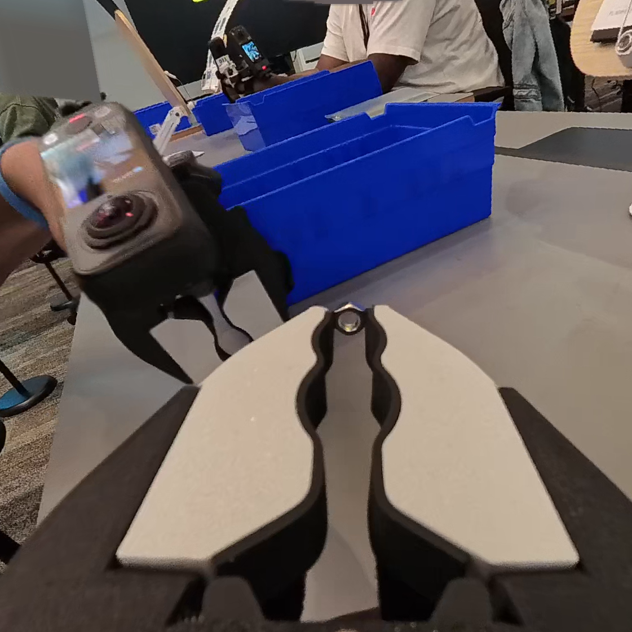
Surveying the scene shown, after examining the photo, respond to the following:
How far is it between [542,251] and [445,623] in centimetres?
37.1

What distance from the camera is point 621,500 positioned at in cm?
6.6

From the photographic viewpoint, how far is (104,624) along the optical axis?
56mm

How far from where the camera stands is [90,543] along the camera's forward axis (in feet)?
0.215

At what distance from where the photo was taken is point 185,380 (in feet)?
0.871

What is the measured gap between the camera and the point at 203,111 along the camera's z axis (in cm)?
158.8

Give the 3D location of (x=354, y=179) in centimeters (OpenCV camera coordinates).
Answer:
(3.4, -11.2, 38.2)

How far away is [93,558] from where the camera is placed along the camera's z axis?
6.3cm

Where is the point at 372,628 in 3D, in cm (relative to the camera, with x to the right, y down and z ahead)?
(0.7, 3.6, 4.9)

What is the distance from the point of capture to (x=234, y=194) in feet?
1.812

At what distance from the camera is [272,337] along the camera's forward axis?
0.365ft

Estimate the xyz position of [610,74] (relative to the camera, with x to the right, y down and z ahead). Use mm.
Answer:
(216, -175, 326)

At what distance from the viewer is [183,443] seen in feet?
0.269
